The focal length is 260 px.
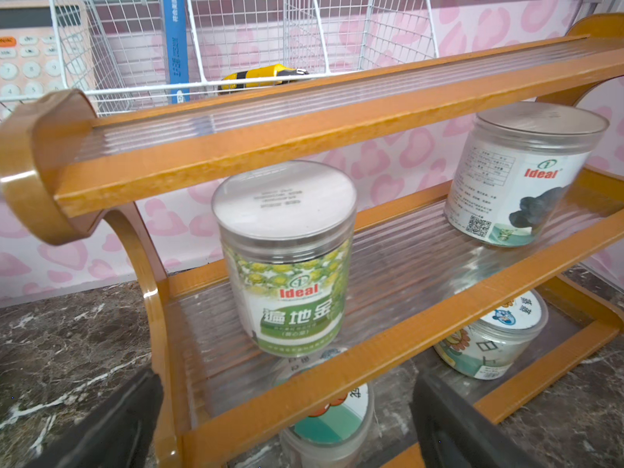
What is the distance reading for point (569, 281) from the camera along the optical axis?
0.390 metres

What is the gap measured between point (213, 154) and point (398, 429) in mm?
315

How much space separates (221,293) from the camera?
0.220 m

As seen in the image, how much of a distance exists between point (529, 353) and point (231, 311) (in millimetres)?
367

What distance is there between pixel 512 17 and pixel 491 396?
1.678 feet

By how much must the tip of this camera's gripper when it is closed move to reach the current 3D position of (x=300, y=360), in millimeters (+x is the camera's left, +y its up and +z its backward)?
(-2, -30, -82)

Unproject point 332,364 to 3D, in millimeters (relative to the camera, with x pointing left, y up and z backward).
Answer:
(-12, -79, -172)

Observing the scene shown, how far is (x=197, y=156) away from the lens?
0.093 metres

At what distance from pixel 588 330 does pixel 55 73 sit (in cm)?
63.3

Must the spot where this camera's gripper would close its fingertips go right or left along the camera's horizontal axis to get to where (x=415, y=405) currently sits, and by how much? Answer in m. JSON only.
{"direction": "right", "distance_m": 0.047}

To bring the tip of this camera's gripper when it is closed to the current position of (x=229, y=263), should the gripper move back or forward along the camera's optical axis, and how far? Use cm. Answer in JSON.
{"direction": "forward", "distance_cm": 5.1}

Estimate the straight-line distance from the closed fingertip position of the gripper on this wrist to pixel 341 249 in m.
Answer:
0.068

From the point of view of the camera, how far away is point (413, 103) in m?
0.134

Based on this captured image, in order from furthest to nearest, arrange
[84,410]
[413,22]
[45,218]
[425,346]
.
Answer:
[413,22]
[84,410]
[425,346]
[45,218]

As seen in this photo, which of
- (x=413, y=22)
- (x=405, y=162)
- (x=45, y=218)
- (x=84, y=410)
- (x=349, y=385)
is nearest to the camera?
(x=45, y=218)

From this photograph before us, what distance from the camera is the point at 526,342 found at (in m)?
0.275

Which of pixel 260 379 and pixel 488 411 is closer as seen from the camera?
pixel 260 379

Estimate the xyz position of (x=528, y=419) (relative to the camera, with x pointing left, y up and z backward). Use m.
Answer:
(-0.225, -0.182, -0.302)

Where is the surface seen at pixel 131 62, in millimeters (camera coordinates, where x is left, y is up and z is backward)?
(220, 195, -295)

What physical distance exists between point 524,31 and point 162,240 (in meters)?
0.695

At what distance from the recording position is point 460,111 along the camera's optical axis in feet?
0.473

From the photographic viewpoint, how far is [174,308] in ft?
0.673

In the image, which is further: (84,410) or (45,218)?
(84,410)

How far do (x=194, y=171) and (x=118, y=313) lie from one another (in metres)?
0.419

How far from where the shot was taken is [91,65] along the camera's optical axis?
0.743ft

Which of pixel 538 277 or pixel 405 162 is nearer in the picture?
pixel 538 277

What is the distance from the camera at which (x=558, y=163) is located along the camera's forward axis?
0.717 feet
